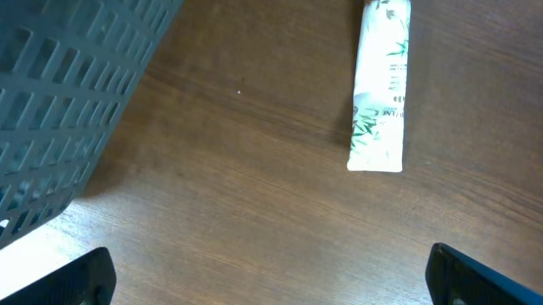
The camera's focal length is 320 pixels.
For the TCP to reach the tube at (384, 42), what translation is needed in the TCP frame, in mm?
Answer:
Right by 115 millimeters, up by 29 millimeters, forward by 275 millimeters.
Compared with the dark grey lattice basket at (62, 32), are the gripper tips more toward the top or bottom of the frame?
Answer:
Bottom.
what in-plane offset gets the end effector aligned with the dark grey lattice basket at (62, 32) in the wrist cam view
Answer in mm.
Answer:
Left by 133 millimeters, up by 52 millimeters.
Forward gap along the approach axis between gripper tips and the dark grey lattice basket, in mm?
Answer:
141 millimeters.
